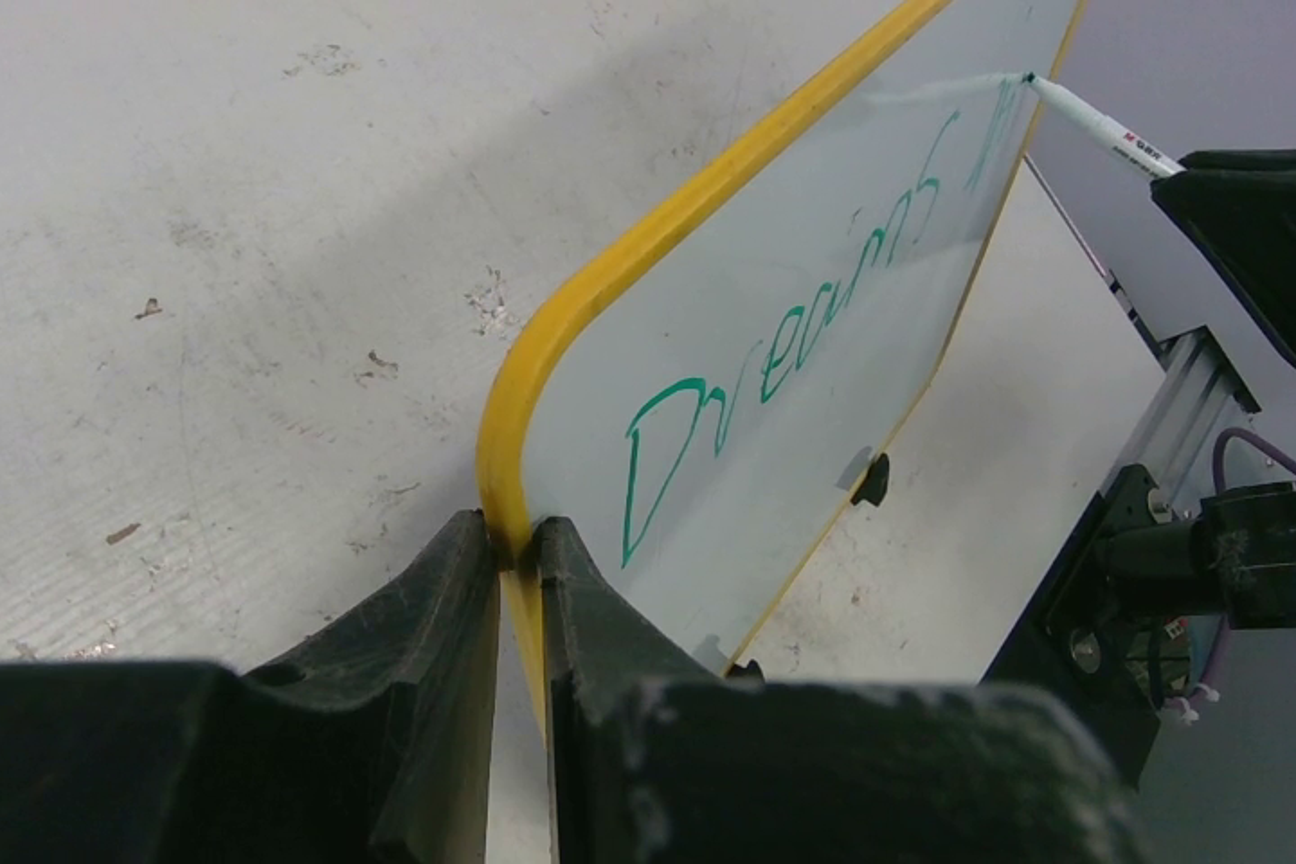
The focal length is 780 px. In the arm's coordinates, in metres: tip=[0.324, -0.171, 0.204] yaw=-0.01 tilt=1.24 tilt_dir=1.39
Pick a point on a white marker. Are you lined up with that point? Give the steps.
White marker: at (1127, 144)
Where the gripper would land, going straight down: (323, 614)
Error right in the image ≈ 0.246 m
Error up in the image ≈ 0.168 m
Image right, in the arm's axes = (cos(yaw), sin(yaw)) = (cos(-0.01), sin(-0.01)) = (1.000, -0.010)
Image up, in the arm's axes = (-sin(yaw), cos(yaw)) = (0.010, 1.000)
Move = error right × image right + error up × image up = 0.246 × (1.000, -0.010) + 0.168 × (0.010, 1.000) = (0.248, 0.166) m
Goal = tip + move = (0.324, -0.171) + (0.248, 0.166) = (0.572, -0.005) m
Length of the move = √(0.248² + 0.166²) = 0.298 m
Lined up (within 0.02 m)? 0.298 ≥ 0.02, so no
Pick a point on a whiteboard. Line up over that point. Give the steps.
Whiteboard: at (719, 369)
Where the gripper would land, going straight down: (323, 614)
Error right in the image ≈ 0.051 m
Error up in the image ≈ 0.043 m
Image right, in the arm's axes = (cos(yaw), sin(yaw)) = (cos(-0.01), sin(-0.01)) = (1.000, -0.010)
Image up, in the arm's axes = (-sin(yaw), cos(yaw)) = (0.010, 1.000)
Move = error right × image right + error up × image up = 0.051 × (1.000, -0.010) + 0.043 × (0.010, 1.000) = (0.051, 0.042) m
Goal = tip + move = (0.324, -0.171) + (0.051, 0.042) = (0.375, -0.129) m
Length of the move = √(0.051² + 0.042²) = 0.066 m
Lined up already (within 0.02 m)? 0.066 ≥ 0.02, so no
